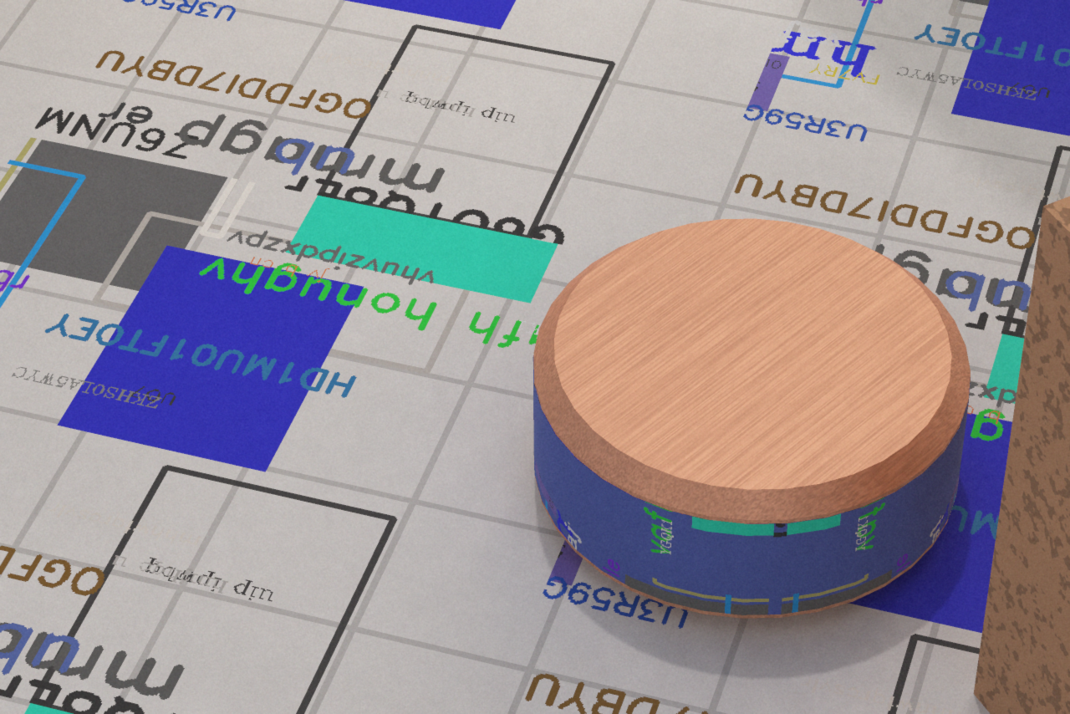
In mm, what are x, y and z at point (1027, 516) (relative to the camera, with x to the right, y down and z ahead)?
(86, 28, 530)

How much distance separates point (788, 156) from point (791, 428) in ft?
0.42

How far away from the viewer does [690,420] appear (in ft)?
1.89

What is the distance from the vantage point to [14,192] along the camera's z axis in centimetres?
68.1

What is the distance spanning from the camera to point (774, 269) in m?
0.61

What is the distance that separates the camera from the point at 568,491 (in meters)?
0.59

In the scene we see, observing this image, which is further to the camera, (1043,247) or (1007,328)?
(1007,328)

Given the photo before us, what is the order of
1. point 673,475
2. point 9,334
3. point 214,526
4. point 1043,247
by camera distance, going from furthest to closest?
point 9,334, point 214,526, point 673,475, point 1043,247

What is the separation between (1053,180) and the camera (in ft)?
2.24

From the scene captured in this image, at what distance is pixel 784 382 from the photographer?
0.58 meters

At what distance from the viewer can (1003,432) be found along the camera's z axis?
0.62 m

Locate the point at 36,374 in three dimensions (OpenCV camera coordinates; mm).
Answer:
(-104, 4, 638)

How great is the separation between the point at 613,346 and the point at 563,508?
33mm

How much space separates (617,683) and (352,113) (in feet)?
0.59

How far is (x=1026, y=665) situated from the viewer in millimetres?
549

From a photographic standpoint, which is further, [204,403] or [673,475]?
[204,403]

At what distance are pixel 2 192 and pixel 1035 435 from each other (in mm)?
266

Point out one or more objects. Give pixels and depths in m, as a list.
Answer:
- can (749, 417): 0.577 m
